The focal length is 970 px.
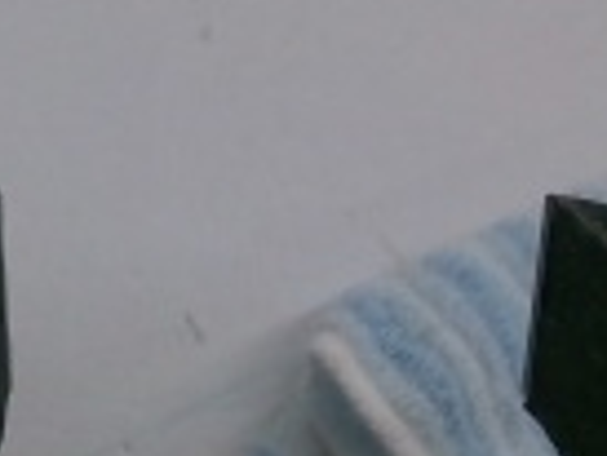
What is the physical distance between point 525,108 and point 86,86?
96mm

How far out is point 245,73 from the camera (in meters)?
0.196

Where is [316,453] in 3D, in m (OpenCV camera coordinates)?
(0.002, 0.034, 0.149)

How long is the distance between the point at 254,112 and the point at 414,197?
0.035 m

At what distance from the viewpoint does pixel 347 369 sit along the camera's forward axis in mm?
148

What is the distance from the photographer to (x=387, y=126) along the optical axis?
0.653 feet

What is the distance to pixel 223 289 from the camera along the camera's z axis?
0.529 feet

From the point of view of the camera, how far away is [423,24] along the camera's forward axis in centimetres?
22.4

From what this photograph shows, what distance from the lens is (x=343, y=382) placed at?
0.147m

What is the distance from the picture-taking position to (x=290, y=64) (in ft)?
0.662

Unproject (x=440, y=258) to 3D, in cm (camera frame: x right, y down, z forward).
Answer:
(2.4, 0.5, 17.6)

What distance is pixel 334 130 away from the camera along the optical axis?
19.3cm

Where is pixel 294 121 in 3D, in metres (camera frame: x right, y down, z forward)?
(-0.002, -0.021, 0.192)

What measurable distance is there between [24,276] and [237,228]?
3.9 cm

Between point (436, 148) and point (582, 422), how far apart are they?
10.7 centimetres

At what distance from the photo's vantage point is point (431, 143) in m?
0.200

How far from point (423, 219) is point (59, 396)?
3.11 inches
